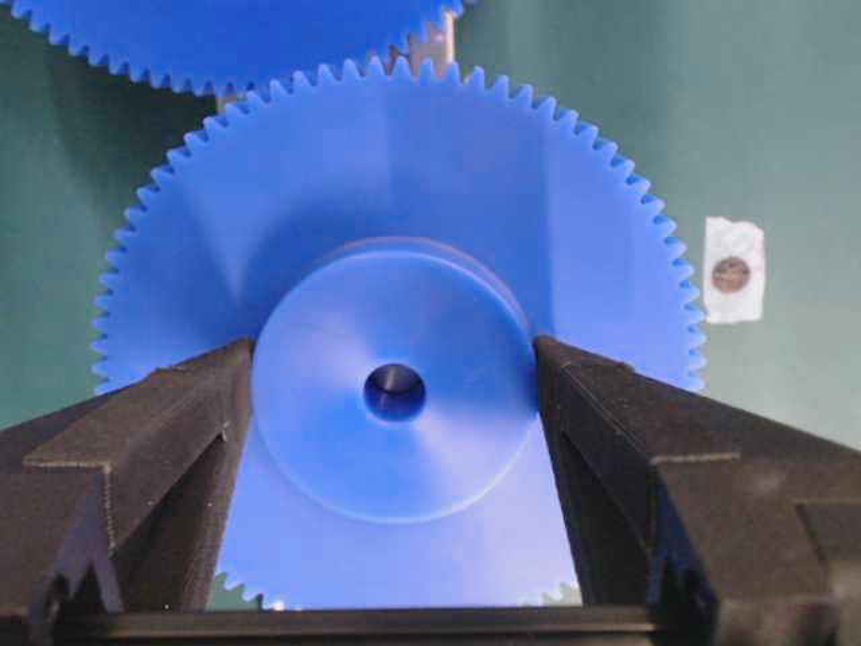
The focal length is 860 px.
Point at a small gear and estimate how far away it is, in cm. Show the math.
Pixel: (394, 389)
Opposite edges: (99, 338), (695, 328)
Apparent size = √((695 − 99)² + (338 − 328)²) = 596 px
Real size ≈ 11.9 cm
Depth = focal length × real size / apparent size = 860 × 11.9 / 596 = 17.2 cm
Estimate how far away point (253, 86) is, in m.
0.202
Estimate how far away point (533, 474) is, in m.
0.167
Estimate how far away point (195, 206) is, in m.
0.163
